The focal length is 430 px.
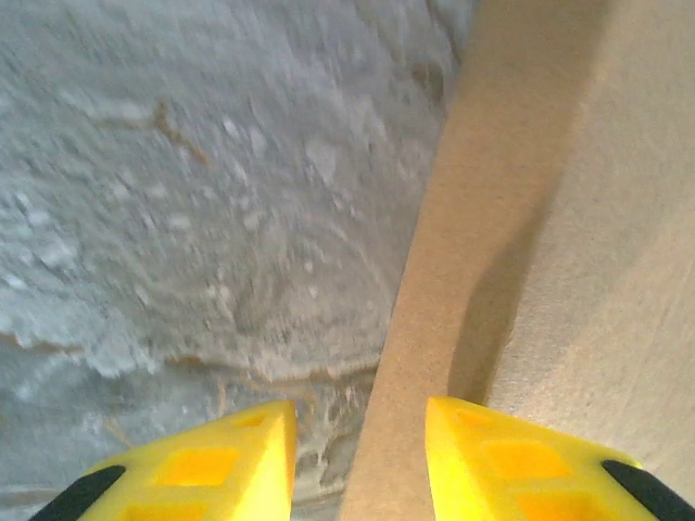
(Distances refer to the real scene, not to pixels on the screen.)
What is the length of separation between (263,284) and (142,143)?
0.040 metres

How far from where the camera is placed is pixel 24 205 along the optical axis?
7.8 centimetres

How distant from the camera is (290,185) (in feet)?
0.322

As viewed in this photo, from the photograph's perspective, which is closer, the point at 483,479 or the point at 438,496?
the point at 483,479

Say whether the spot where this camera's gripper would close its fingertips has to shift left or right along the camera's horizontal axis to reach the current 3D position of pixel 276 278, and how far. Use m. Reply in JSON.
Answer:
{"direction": "left", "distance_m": 0.020}

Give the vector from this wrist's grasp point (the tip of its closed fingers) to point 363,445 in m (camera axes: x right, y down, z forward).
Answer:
(0.002, 0.021, 0.036)

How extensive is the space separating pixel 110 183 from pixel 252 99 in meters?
0.033

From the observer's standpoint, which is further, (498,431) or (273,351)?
(273,351)

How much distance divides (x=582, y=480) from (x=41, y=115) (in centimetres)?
10.5

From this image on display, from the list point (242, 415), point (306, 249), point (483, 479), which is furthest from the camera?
point (306, 249)

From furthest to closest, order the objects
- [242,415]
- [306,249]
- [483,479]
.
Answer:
[306,249] > [242,415] > [483,479]

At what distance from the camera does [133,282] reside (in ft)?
0.293

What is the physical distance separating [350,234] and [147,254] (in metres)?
0.047

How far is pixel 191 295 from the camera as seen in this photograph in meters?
0.096

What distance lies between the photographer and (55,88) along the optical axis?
0.075 m

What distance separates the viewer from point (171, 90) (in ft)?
0.271

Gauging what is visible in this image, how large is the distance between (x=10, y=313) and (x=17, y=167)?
2.8cm

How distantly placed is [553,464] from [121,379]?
0.087m

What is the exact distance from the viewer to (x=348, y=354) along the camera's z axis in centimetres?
11.9

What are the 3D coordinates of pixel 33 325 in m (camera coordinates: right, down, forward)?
(-0.063, 0.013, 0.084)

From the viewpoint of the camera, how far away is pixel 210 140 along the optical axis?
88mm

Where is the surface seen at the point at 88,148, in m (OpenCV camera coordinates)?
(-0.050, -0.021, 0.079)

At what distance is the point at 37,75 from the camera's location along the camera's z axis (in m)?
0.073

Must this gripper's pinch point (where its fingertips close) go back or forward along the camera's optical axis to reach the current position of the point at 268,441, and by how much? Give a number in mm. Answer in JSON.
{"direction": "back", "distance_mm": 22}

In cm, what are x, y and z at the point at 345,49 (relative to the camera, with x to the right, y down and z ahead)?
(-0.2, -4.7, 9.5)

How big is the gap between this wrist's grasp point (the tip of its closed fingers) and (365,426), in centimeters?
3.8

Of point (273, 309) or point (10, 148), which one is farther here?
point (273, 309)
